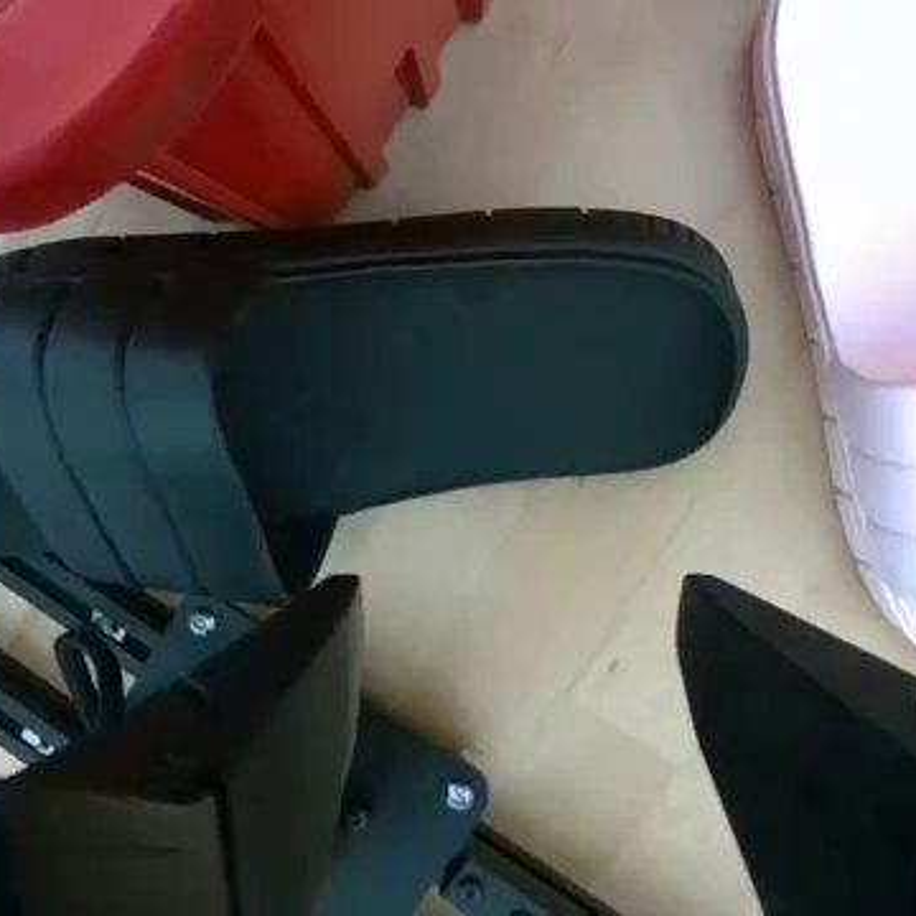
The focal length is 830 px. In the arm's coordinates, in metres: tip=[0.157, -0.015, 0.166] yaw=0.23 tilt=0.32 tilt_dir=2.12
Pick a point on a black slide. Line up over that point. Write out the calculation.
Black slide: at (166, 395)
Where the gripper would land: (504, 499)
Error right in the picture ≈ -0.079 m
Error up in the picture ≈ 0.032 m
Picture right, in the arm's axes = (cos(yaw), sin(yaw)) = (cos(0.23), sin(0.23)) = (0.974, 0.228)
Picture up, in the arm's axes = (-sin(yaw), cos(yaw)) = (-0.228, 0.974)
Move = error right × picture right + error up × picture up = -0.079 × (0.974, 0.228) + 0.032 × (-0.228, 0.974) = (-0.084, 0.013) m
Target = tip + move = (0.157, -0.015) + (-0.084, 0.013) = (0.073, -0.002) m
Distance to move = √((-0.084)² + 0.013²) = 0.085 m
Lined up before moving (within 0.02 m)? 0.085 ≥ 0.02, so no
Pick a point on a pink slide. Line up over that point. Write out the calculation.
Pink slide: at (896, 179)
Where the gripper would land: (504, 499)
Error right in the picture ≈ 0.112 m
Error up in the picture ≈ 0.095 m
Picture right, in the arm's axes = (cos(yaw), sin(yaw)) = (cos(0.23), sin(0.23)) = (0.974, 0.228)
Picture up, in the arm's axes = (-sin(yaw), cos(yaw)) = (-0.228, 0.974)
Move = error right × picture right + error up × picture up = 0.112 × (0.974, 0.228) + 0.095 × (-0.228, 0.974) = (0.087, 0.118) m
Target = tip + move = (0.157, -0.015) + (0.087, 0.118) = (0.244, 0.103) m
Distance to move = √(0.087² + 0.118²) = 0.147 m
Lined up before moving (within 0.02 m)? 0.147 ≥ 0.02, so no
